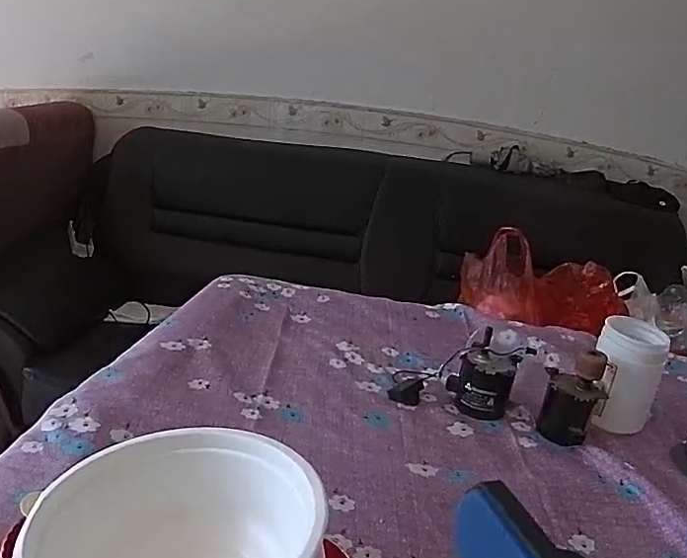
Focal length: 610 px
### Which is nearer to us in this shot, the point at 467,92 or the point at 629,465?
the point at 629,465

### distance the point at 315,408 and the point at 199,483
10.6 inches

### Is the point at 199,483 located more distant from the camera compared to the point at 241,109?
no

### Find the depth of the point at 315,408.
23.1 inches

